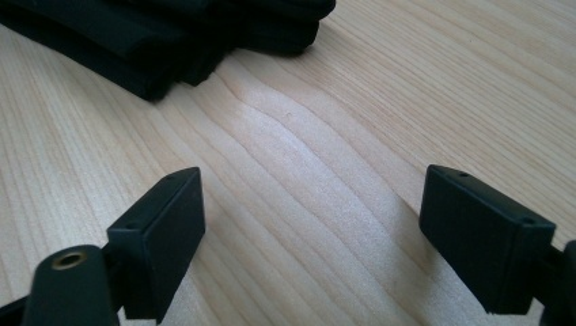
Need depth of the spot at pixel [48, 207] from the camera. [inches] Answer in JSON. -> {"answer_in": 4.2}
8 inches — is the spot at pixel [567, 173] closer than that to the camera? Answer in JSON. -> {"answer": true}
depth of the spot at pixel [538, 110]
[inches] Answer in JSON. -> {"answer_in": 5.1}
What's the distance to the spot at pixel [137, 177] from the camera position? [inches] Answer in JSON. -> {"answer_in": 4.4}
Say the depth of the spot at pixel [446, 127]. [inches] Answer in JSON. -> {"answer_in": 4.9}
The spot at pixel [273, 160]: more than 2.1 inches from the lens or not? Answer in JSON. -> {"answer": true}
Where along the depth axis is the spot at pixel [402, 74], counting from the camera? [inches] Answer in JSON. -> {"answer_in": 5.5}
